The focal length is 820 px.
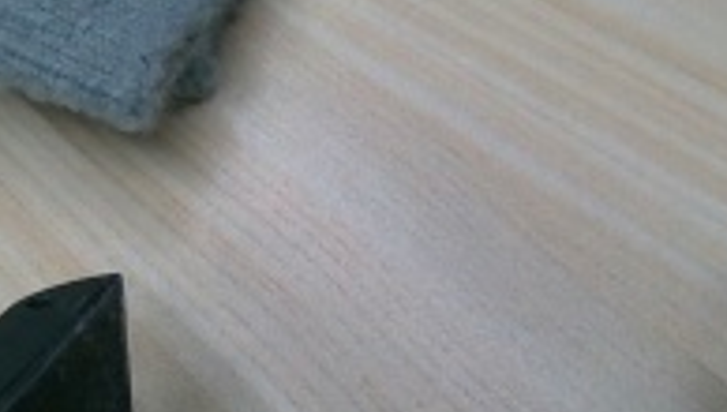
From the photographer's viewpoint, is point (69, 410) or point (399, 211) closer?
point (69, 410)

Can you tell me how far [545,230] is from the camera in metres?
0.119

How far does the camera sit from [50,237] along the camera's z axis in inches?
4.64

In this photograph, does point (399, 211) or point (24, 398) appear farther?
point (399, 211)

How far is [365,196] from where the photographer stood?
0.122m

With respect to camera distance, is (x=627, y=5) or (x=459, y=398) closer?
(x=459, y=398)

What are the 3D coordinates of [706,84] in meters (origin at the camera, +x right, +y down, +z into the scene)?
(0.056, -0.020, 0.134)

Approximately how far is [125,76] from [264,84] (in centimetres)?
3.2

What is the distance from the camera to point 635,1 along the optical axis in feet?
0.471

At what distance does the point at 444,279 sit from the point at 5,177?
0.067m

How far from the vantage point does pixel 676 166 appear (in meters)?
0.125

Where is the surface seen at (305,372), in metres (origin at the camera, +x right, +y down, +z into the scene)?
(-0.008, 0.022, 0.107)

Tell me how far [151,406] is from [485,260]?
0.164 feet

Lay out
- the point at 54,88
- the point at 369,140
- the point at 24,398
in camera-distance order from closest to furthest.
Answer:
1. the point at 24,398
2. the point at 54,88
3. the point at 369,140

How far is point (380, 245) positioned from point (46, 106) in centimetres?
5.8

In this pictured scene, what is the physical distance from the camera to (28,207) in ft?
0.395

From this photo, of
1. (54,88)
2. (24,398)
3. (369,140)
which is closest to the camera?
(24,398)

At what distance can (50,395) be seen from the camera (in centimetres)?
6.8

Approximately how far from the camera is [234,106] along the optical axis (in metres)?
0.131

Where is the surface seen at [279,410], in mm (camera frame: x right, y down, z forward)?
(-11, 27, 104)

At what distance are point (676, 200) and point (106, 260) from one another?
0.275ft

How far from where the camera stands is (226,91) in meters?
0.132

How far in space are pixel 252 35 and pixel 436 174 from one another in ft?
0.134
